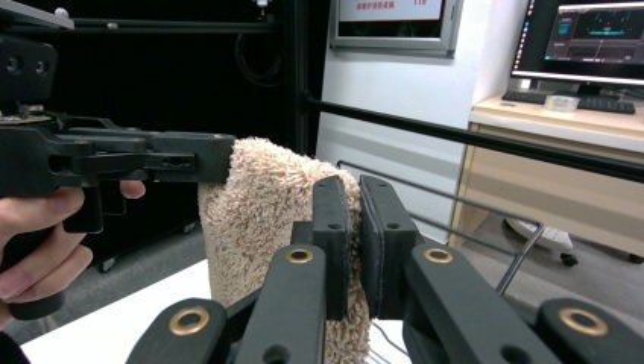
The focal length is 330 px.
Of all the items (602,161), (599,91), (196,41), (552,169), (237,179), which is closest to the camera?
(237,179)

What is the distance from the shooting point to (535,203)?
1265mm

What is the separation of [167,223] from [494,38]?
65.39 inches

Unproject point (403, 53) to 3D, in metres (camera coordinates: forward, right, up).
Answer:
(1.391, 0.349, 0.547)

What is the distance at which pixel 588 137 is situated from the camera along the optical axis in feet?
3.416

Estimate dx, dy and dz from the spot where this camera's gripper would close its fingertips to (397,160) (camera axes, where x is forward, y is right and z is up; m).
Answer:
(1.483, 0.361, 0.119)

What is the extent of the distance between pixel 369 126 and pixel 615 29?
1002 mm

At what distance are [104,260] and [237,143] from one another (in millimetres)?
1610

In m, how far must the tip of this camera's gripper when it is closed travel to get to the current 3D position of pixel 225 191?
0.090

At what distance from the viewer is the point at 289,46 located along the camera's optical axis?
1.405 meters

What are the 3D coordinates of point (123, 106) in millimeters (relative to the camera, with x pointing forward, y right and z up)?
(1167, -702, 271)

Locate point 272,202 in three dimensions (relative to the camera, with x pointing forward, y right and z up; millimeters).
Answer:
(158, -23, -9)

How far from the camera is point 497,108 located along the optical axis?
1236mm

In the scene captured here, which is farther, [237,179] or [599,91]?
[599,91]

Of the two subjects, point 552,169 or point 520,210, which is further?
point 520,210

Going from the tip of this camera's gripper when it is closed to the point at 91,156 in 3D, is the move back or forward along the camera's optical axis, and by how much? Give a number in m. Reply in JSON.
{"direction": "forward", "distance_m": 0.036}

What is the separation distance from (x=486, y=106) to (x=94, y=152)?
135.8 cm

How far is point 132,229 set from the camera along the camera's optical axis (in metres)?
1.509

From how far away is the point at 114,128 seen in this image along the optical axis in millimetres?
197

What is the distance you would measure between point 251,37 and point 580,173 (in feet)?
4.547

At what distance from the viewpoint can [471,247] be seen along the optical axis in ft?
5.409

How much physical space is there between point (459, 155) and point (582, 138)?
0.418m

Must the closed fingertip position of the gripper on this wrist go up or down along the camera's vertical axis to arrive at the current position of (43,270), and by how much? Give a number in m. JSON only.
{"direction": "down", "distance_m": 0.039}

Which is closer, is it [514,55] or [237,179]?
[237,179]

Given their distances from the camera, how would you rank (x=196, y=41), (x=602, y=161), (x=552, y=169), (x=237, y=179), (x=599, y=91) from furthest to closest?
(x=599, y=91) > (x=196, y=41) > (x=552, y=169) > (x=602, y=161) > (x=237, y=179)

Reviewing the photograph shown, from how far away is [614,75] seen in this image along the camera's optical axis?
1267 mm

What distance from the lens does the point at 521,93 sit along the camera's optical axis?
139.2 cm
